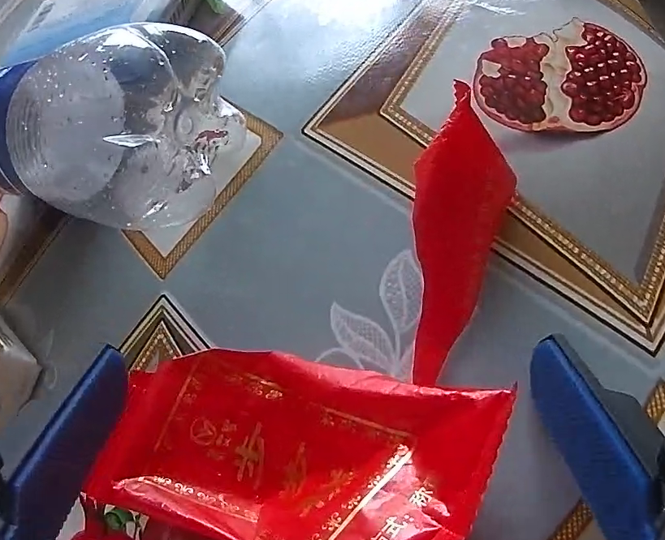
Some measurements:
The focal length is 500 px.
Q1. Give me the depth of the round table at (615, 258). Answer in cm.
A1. It's 12.0 cm away.

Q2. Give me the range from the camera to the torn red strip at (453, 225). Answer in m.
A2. Roughly 0.119 m from the viewpoint.

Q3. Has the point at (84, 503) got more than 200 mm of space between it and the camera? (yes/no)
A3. No.

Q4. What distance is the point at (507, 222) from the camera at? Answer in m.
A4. 0.135 m from the camera.

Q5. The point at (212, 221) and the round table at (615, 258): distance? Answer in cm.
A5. Looks like 13.1 cm.

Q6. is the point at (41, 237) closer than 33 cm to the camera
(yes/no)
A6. Yes.

